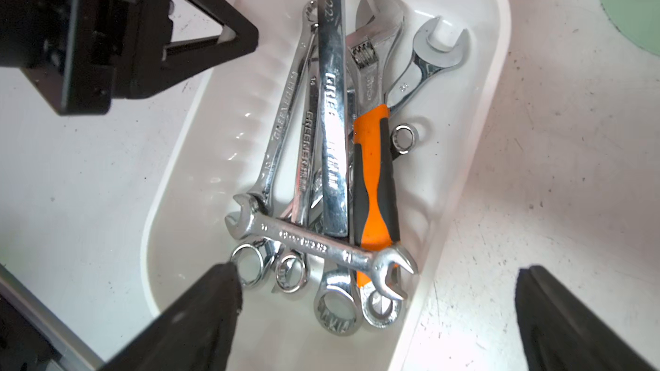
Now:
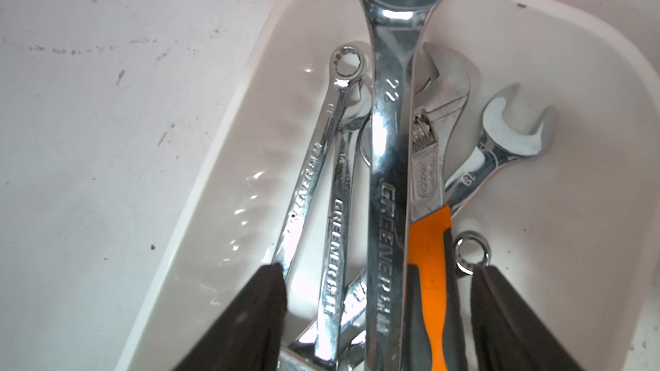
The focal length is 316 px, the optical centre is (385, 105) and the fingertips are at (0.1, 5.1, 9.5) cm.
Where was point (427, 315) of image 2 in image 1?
[366, 177]
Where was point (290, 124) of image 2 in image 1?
[275, 60]
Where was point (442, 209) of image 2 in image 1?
[380, 106]
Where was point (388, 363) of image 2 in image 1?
[338, 209]
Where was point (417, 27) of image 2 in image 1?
out of view
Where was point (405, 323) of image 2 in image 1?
[350, 184]
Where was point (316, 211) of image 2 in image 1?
[294, 121]
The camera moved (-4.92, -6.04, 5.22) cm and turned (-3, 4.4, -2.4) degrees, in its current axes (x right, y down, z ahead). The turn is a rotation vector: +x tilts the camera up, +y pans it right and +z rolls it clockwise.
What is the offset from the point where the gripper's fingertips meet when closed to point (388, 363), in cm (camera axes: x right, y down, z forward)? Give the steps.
Match in image 1: (338, 209)
Lens distortion: small
Corrected for the turn = (338, 209) rotated by (3, -4.4, 2.4) degrees = (310, 190)
Disparity in y = 190 - 363 = -173 px
Pixels from centre = 190 - 105 = 85 px
Depth = (focal length * move down - pixels from centre * move ahead) / disparity = (316 * (-6.04) - 85 * 5.22) / (-173) = (-1908.64 - 443.7) / (-173) = -2352.34 / (-173) = 13.6 cm
Right of the camera ~ 0.2 cm
Down from the camera ~ 10.4 cm
From the fingertips = (right, down, depth) - fingertips = (0.2, 10.4, 13.6) - (0.1, 5.1, 9.5) = (0.1, 5.3, 4.1) cm
Between the fingers? no
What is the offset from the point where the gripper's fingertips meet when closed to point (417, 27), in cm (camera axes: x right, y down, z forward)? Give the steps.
Match in image 1: out of view, so can't triangulate
Depth by eye ~ 13.3 cm
Right of the camera ~ 1.4 cm
Down from the camera ~ -3.0 cm
From the fingertips = (right, down, depth) - fingertips = (1.4, -3.0, 13.3) - (0.1, 5.1, 9.5) = (1.3, -8.1, 3.8) cm
Between the fingers? no
